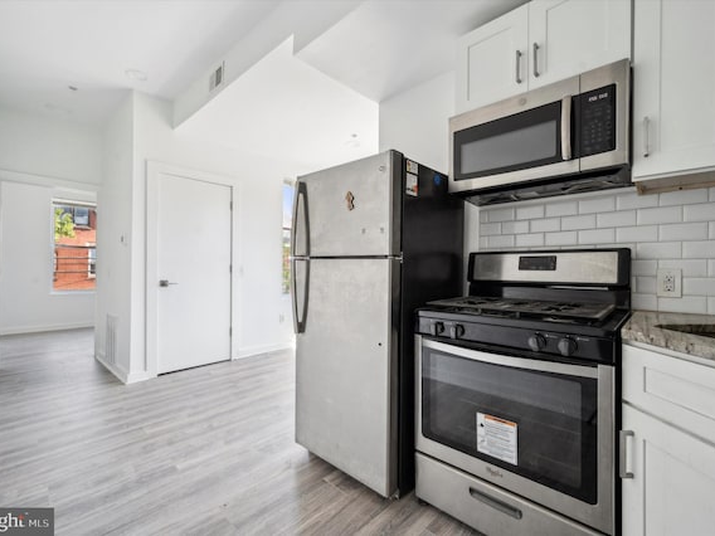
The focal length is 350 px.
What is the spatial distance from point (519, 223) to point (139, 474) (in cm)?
249

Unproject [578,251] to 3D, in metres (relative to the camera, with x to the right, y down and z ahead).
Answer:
(1.08, -0.08, 1.68)

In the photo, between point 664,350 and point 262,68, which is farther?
point 262,68

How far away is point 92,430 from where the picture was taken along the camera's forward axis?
2.48 metres

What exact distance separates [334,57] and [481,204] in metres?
1.22

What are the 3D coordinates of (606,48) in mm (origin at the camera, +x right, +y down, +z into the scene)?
(981, -864, 1349)

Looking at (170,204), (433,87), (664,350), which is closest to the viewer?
(664,350)

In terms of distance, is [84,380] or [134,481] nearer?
[134,481]

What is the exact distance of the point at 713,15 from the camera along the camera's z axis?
3.74ft

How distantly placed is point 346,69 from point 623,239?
71.5 inches

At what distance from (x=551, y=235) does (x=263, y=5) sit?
230 centimetres

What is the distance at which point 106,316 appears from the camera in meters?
4.22

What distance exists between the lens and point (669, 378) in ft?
3.17

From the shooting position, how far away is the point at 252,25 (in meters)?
2.52

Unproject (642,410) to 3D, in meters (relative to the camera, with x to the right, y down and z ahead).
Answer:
(0.87, 0.44, 1.04)

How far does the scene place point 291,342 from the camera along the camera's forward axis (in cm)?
501

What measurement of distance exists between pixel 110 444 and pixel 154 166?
2.56 meters

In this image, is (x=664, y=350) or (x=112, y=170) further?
(x=112, y=170)

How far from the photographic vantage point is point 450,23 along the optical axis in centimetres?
176

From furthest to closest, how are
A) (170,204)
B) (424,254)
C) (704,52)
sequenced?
(170,204) → (424,254) → (704,52)

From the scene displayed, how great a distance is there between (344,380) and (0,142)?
4.69 metres

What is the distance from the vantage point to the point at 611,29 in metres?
1.34

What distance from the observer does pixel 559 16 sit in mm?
1457
